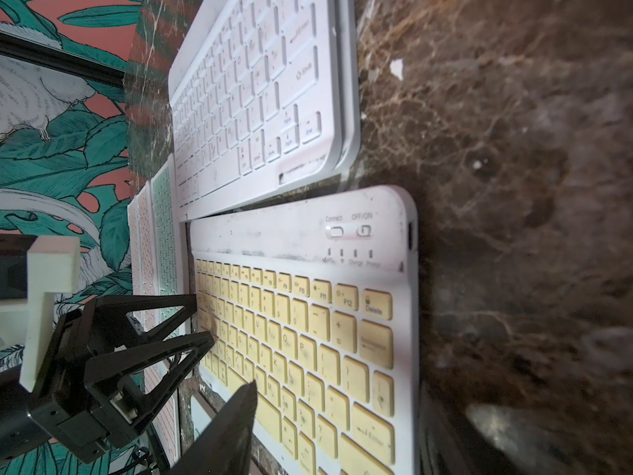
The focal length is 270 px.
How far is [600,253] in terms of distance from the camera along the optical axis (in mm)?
58

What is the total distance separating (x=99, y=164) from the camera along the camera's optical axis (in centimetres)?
67.3

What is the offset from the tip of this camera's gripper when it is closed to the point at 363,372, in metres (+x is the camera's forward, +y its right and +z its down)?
(0.005, 0.011, -0.005)

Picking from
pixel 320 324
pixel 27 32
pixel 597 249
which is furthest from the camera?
pixel 27 32

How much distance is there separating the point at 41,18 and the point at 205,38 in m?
0.59

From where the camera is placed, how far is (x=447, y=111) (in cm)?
8.5

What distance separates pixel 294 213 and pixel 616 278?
10.9cm

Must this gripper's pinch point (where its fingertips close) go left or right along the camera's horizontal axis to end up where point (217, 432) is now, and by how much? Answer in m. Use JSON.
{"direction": "left", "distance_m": 0.033}

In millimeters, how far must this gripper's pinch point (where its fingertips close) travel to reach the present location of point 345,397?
15

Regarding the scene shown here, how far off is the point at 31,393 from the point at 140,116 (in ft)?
1.55

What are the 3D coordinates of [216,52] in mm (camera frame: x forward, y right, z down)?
(202, -72, -125)

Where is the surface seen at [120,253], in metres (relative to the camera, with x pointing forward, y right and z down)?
(0.686, -0.477, 0.038)

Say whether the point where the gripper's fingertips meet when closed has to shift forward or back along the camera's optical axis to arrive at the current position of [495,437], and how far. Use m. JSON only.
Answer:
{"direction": "back", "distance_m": 0.018}

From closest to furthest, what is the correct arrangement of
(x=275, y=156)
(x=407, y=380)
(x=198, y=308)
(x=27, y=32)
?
(x=407, y=380) → (x=275, y=156) → (x=198, y=308) → (x=27, y=32)

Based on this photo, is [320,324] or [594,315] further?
[320,324]

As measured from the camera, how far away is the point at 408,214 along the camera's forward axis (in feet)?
0.28

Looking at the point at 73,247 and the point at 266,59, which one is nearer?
the point at 266,59

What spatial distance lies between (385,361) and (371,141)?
7.9 centimetres

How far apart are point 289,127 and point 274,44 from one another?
0.04m

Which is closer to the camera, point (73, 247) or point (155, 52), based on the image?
point (73, 247)

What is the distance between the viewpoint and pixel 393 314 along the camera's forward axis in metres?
0.09

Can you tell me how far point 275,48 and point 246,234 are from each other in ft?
0.32

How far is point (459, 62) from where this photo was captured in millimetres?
82

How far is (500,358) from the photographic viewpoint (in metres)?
0.07

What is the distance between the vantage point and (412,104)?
9.4 centimetres

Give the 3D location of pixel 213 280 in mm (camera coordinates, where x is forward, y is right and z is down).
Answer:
(228, -85, 34)

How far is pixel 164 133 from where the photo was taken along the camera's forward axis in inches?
15.16
